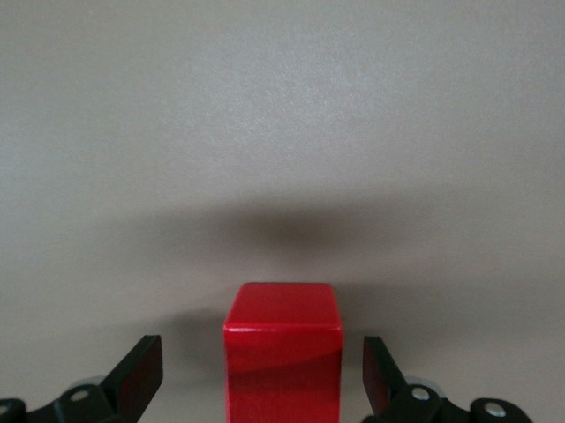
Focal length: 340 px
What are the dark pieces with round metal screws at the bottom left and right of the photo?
Gripper fingers
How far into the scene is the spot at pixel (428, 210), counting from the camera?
0.172m
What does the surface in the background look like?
It is a plain, smooth, light grey surface with soft shadows on it.
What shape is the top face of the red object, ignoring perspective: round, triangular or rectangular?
Rectangular
